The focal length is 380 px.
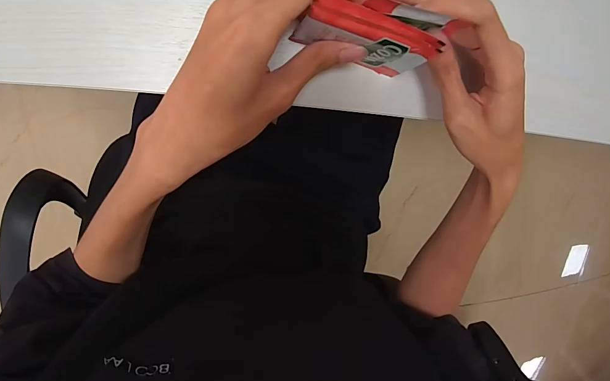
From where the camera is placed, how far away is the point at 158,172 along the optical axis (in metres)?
0.210

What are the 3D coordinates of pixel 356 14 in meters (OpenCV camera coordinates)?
(0.028, -0.089, 0.179)

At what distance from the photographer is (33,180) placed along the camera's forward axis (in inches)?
16.64

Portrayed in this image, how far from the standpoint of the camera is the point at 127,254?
288 millimetres

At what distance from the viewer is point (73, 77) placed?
0.205 metres

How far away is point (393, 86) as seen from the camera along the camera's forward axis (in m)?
0.256

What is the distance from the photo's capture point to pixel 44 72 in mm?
197

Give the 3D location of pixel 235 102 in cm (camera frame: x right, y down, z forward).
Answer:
(-3.5, -4.4, 18.6)

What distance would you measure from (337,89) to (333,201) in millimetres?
263

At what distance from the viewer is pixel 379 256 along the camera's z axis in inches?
46.43

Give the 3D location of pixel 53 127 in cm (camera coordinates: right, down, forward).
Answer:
(-69.4, -15.4, 87.3)

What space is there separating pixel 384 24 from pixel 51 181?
48.0 cm

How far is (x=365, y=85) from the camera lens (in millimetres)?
251

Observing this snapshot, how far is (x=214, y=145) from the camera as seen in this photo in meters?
0.202
